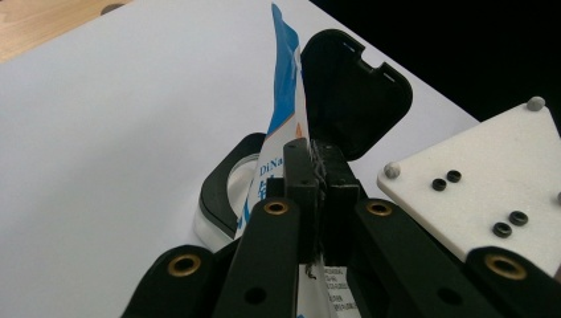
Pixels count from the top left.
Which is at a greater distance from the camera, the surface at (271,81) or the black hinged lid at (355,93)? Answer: the surface at (271,81)
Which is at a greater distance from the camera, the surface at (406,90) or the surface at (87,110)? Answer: the surface at (87,110)
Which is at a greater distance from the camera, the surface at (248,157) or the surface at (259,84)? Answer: the surface at (259,84)
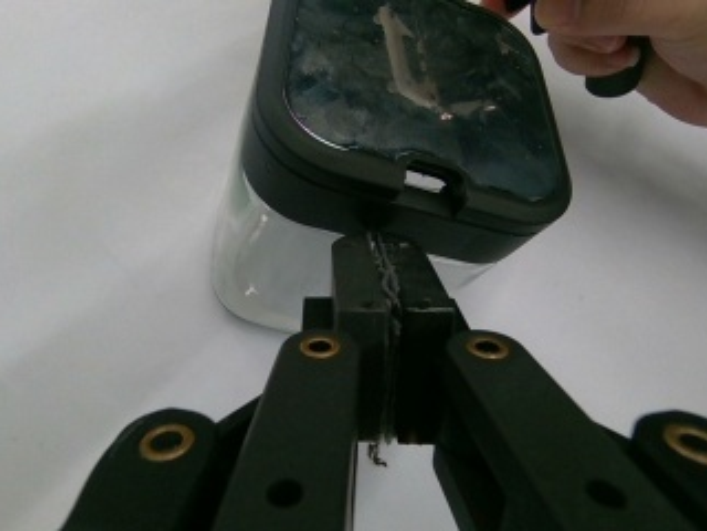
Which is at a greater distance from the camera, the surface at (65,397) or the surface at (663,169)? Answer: the surface at (663,169)
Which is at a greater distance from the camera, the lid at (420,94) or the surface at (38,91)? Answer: the surface at (38,91)
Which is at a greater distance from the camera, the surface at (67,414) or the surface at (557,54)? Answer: the surface at (557,54)
